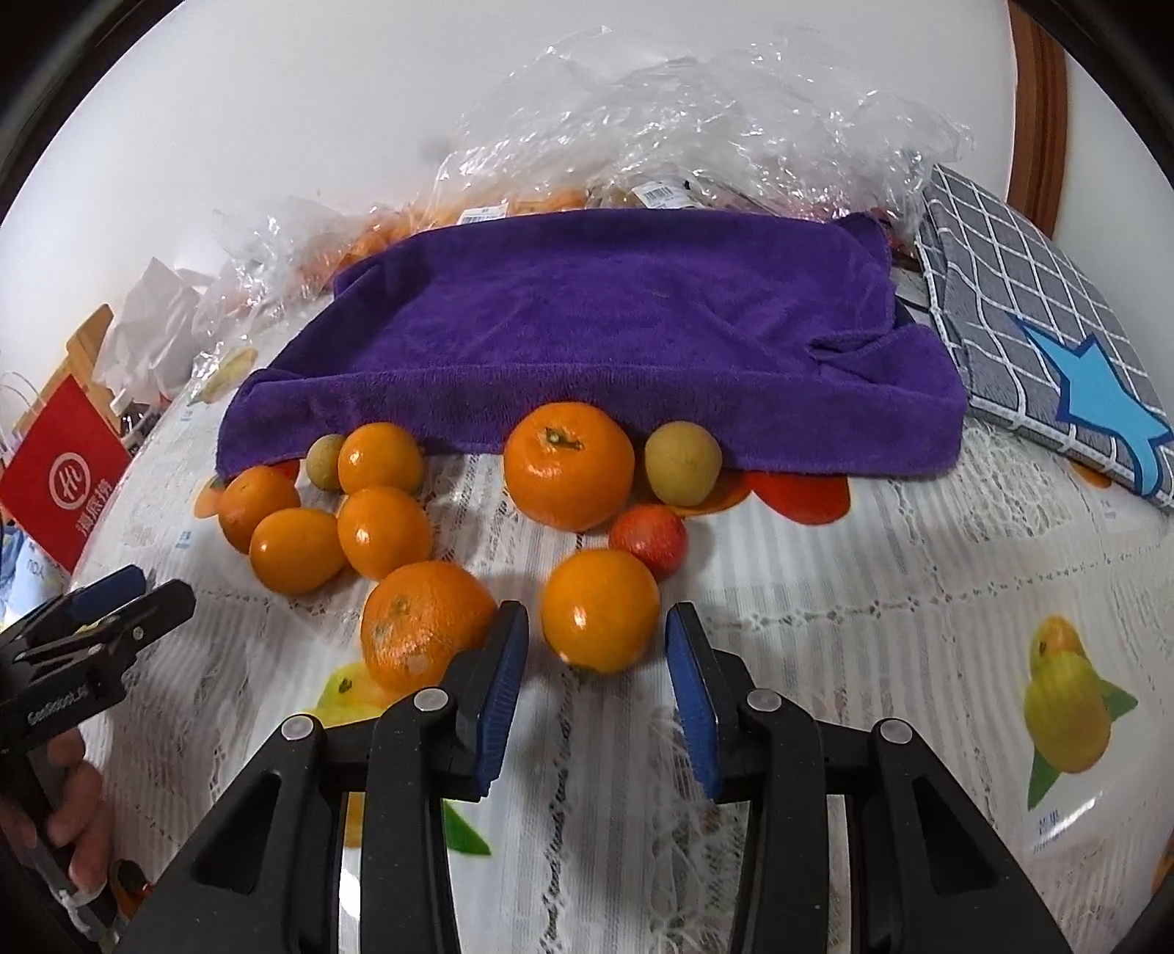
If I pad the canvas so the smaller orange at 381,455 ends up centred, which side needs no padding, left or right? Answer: right
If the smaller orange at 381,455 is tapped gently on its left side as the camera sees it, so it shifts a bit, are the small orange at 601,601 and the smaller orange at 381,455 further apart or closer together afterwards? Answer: closer together
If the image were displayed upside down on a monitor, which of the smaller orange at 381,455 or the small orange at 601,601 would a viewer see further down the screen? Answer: the smaller orange
